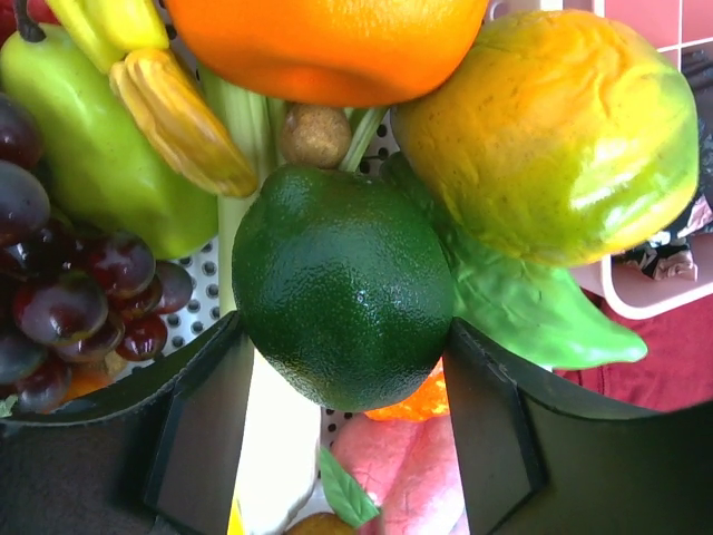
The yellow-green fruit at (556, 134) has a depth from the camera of 92 mm.
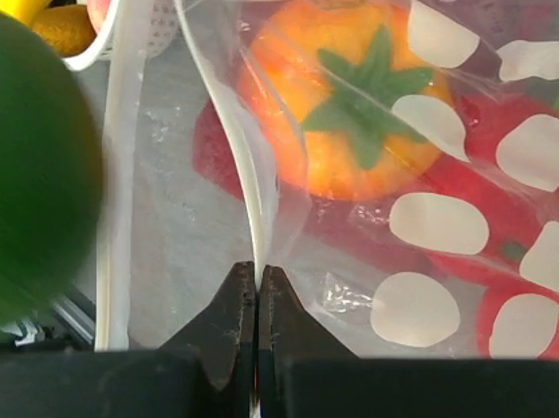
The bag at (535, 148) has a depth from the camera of 234 mm.
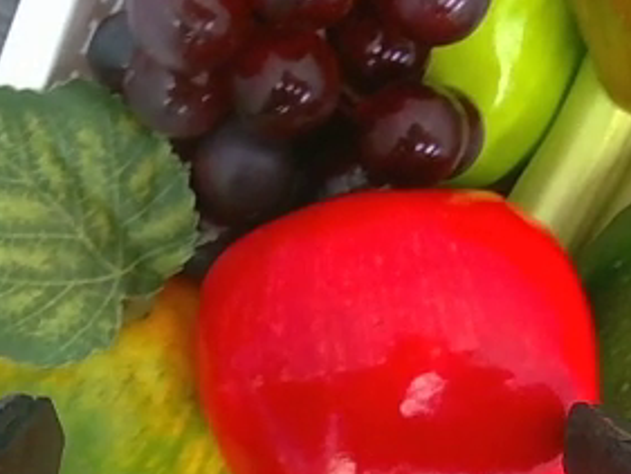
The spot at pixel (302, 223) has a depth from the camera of 158 mm.
